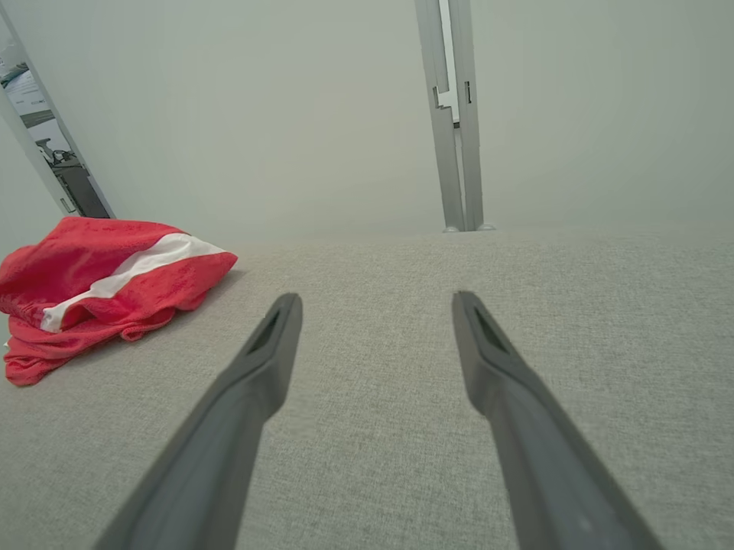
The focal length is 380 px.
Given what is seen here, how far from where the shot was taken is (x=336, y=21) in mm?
637

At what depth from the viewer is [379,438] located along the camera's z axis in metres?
0.226

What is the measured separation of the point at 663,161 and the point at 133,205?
1214mm

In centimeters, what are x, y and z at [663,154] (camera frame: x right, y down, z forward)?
(45.8, -18.6, 57.6)

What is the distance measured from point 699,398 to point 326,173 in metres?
0.706

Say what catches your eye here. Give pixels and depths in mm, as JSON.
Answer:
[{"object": "garment", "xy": [102, 283], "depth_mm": 385}]

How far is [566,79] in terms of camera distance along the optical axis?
0.571 meters

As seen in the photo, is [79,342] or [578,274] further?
[79,342]

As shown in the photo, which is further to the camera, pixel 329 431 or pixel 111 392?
pixel 111 392

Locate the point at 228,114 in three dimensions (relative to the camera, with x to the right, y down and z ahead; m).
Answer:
(-0.296, -0.344, 0.801)

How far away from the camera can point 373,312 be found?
1.083ft

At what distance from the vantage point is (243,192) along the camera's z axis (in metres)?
0.895

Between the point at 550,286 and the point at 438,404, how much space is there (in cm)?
14.9

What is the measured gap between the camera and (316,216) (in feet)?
2.816

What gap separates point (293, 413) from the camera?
256mm

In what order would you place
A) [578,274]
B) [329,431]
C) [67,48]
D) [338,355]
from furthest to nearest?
[67,48] > [578,274] > [338,355] > [329,431]

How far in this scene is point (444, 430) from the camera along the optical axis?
0.725 feet

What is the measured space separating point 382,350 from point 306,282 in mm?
151
